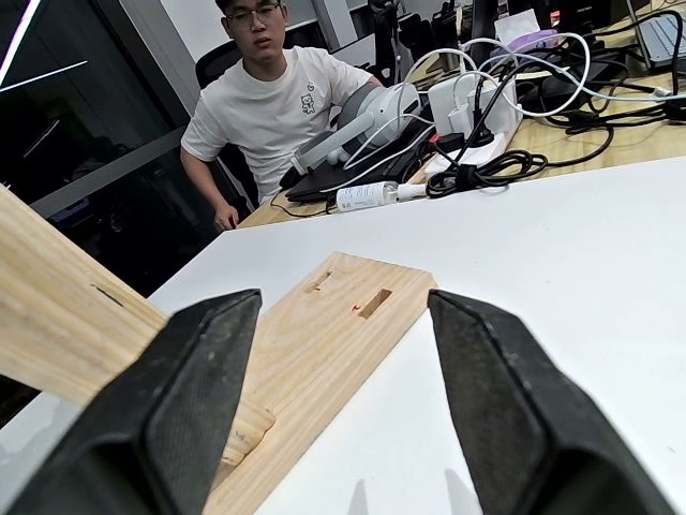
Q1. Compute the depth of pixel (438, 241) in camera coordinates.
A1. 363 millimetres.

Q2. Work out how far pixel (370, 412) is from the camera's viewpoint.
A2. 227 millimetres.

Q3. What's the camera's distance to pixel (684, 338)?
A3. 187 millimetres.

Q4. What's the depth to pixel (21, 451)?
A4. 364 millimetres.

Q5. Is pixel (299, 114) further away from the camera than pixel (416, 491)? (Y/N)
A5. Y.

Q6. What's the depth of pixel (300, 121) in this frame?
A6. 1150 millimetres.

